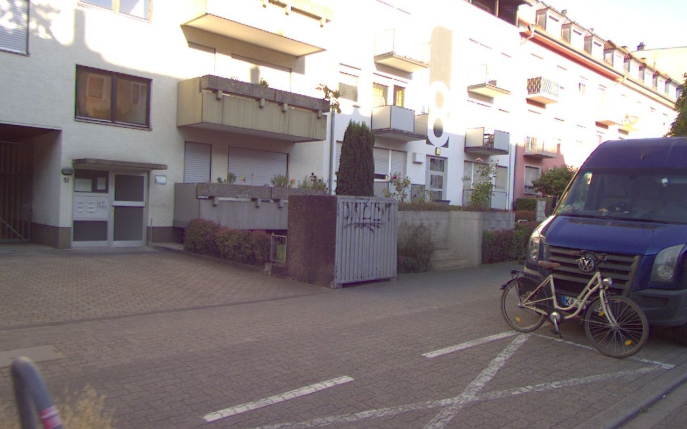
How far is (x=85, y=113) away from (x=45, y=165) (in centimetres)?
233

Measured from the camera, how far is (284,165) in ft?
58.3

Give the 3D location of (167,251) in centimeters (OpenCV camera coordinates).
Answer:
(-436, 88, 1293)

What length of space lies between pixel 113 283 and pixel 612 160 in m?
7.72

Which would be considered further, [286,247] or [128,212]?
[128,212]

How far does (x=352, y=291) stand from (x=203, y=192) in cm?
647

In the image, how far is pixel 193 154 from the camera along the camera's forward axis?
15.3 metres

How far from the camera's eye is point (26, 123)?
12.0 meters

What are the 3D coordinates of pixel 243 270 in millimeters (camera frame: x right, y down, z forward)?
(-1990, 1078, 10494)

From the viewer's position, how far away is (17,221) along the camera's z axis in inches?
610

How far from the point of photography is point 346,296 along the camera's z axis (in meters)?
8.34

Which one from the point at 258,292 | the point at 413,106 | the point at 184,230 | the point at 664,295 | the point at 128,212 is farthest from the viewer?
the point at 413,106

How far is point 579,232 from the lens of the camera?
6.95 meters

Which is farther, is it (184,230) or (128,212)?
(128,212)

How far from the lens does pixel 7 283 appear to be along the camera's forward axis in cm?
782

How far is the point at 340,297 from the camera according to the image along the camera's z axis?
8.24 m

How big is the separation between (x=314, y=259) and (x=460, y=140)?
17033 millimetres

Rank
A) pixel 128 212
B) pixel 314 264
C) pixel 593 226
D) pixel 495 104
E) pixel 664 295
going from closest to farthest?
1. pixel 664 295
2. pixel 593 226
3. pixel 314 264
4. pixel 128 212
5. pixel 495 104

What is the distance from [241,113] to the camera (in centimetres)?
1460

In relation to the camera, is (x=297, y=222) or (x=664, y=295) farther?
(x=297, y=222)

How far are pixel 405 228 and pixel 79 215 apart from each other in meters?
8.22

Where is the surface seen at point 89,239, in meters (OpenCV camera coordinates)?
(-6.49, 0.61, 13.21)

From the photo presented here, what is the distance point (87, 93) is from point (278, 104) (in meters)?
7.28
